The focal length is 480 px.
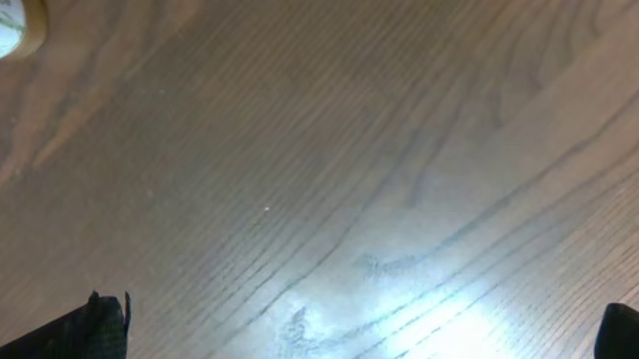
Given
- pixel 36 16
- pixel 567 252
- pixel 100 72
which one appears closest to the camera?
pixel 36 16

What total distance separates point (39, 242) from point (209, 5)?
179 mm

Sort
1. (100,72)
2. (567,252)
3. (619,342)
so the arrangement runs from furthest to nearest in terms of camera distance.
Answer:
1. (567,252)
2. (100,72)
3. (619,342)

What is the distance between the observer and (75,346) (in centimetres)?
8.5

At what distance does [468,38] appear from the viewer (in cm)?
29.0

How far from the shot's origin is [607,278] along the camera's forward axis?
0.34 metres

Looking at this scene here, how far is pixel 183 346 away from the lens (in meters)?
0.33

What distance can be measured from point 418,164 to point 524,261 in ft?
0.35

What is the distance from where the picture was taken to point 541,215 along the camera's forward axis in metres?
0.32

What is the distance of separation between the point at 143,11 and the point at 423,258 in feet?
0.76

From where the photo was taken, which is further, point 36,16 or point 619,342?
point 36,16

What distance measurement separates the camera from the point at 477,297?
1.096 ft

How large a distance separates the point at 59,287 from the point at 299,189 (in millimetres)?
164

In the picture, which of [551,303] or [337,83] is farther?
[551,303]

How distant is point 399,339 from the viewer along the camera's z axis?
13.33 inches

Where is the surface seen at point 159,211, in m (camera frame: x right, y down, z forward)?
(-0.099, 0.019, 0.308)

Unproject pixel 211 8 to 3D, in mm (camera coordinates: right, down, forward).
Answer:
(-62, -100, 280)

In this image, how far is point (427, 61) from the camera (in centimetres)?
29.2

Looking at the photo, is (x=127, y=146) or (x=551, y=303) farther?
(x=551, y=303)

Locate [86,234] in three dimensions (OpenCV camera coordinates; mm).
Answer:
(-144, 34, 309)

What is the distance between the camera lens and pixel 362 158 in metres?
0.31

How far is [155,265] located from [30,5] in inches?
6.46

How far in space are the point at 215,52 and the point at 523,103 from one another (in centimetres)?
19.7
